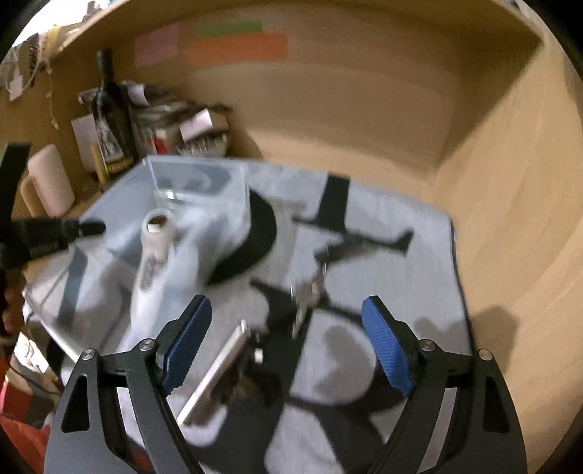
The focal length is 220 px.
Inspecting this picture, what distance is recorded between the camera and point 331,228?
0.297 metres

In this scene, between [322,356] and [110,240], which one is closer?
[322,356]

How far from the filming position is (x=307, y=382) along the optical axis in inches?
6.35

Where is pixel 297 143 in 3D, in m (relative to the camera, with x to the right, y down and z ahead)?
(0.022, -0.195, 0.418)

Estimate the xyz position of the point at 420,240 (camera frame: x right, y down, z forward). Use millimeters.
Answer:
(194, -2, 285)

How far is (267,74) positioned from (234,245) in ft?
1.055

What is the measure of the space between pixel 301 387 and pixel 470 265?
0.818 feet

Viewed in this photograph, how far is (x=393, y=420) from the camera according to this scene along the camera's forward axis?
0.130 metres

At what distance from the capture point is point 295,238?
0.921 ft

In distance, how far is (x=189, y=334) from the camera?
82 mm

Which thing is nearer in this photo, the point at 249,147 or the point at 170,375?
the point at 170,375

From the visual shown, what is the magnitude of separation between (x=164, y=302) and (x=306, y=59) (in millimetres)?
421

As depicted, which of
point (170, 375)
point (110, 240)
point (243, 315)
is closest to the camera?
point (170, 375)

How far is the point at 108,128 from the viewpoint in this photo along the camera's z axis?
26.1cm

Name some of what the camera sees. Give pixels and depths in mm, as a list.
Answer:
- bin (197, 182): 285 mm

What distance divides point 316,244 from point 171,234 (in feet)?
0.567

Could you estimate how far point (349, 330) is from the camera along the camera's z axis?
19.7cm

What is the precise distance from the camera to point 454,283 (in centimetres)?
23.1
